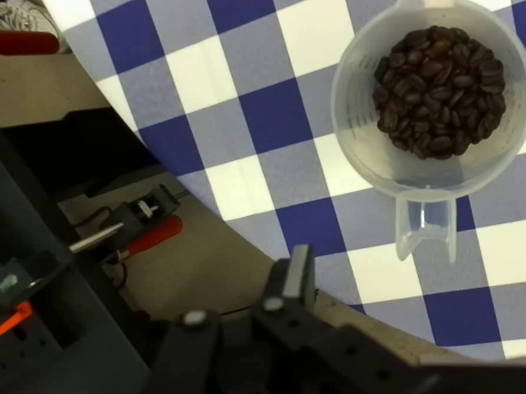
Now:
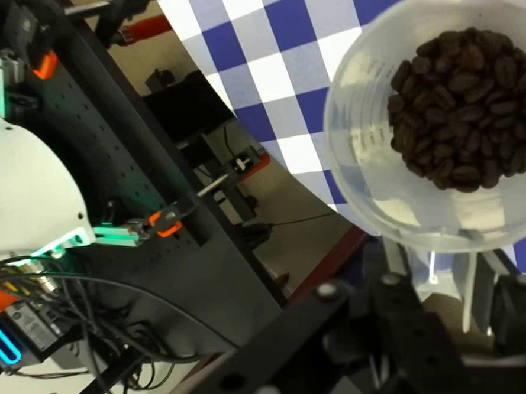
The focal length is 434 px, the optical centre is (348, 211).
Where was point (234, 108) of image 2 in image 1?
[139, 127]
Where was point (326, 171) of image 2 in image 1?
[281, 209]
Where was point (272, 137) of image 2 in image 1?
[197, 166]
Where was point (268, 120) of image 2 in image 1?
[192, 140]
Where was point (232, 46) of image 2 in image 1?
[144, 32]
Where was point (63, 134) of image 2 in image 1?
out of view
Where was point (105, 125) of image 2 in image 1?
out of view
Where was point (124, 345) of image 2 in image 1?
out of view
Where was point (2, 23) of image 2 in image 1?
out of view
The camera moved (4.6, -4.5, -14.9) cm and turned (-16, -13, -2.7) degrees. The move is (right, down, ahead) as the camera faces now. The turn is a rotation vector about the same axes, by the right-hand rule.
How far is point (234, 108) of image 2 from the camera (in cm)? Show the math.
Same point in image 1: (139, 127)
Lens distortion: small
With the camera's turn undone = (139, 127) rotated by (16, 13, 2.7) degrees = (243, -5)
Disparity in y = -5 - 108 = -113 px
Pixels from centre = -5 - 211 = -216 px
Depth = (focal length × move down - pixels from centre × move ahead) / disparity = (434 × (-4.5) - (-216) × (-14.9)) / (-113) = (-1953 - 3218.4) / (-113) = -5171.4 / (-113) = 45.8 cm
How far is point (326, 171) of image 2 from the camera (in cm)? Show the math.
Same point in image 1: (281, 209)
Lens distortion: small
With the camera's turn undone = (281, 209) rotated by (16, 13, 2.7) degrees = (383, 84)
Disparity in y = 84 - 171 = -87 px
Pixels from centre = 84 - 211 = -127 px
Depth = (focal length × move down - pixels from centre × move ahead) / disparity = (434 × (-4.5) - (-127) × (-14.9)) / (-87) = (-1953 - 1892.3) / (-87) = -3845.3 / (-87) = 44.2 cm
